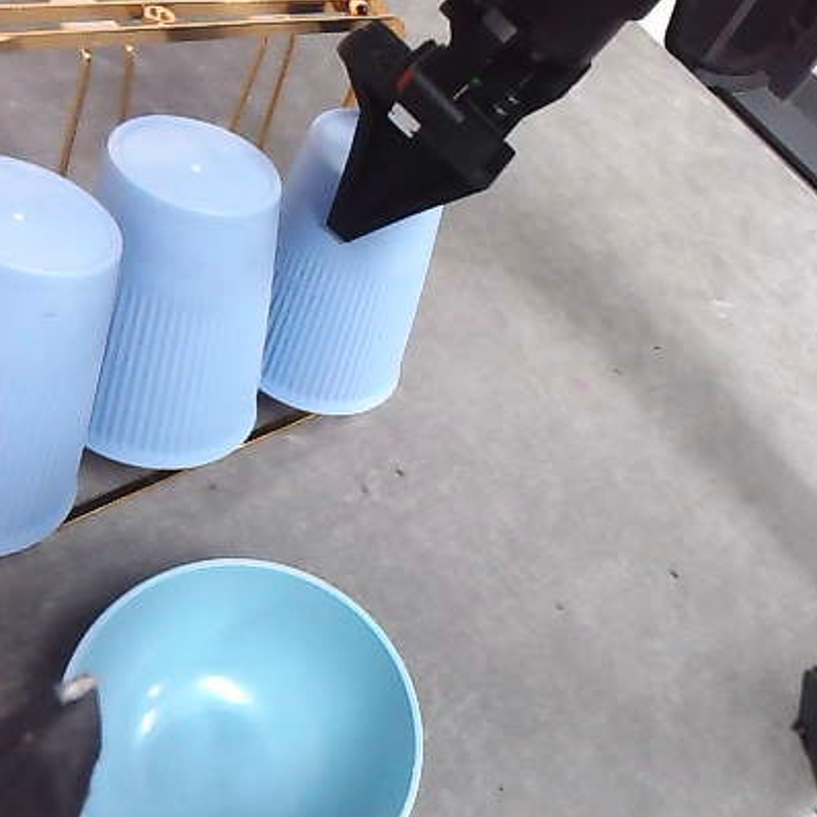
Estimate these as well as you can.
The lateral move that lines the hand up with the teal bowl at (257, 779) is 2.9 inches to the left.
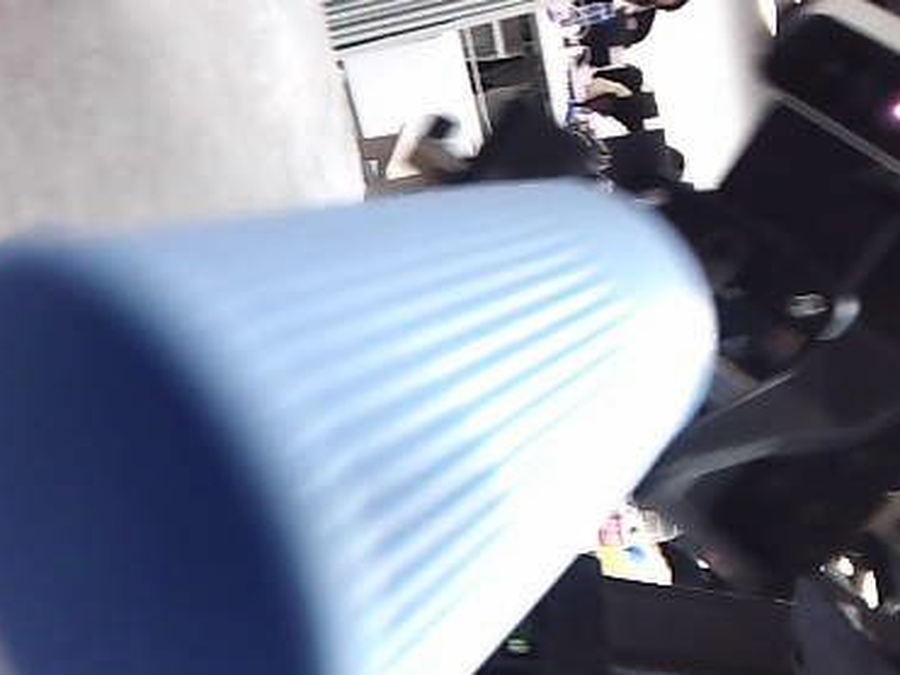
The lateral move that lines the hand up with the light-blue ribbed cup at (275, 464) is 0.4 inches to the left.
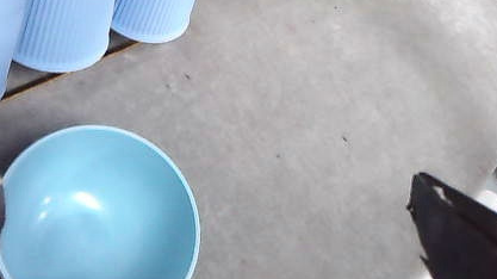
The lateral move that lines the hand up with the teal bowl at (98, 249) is 2.8 inches to the left.
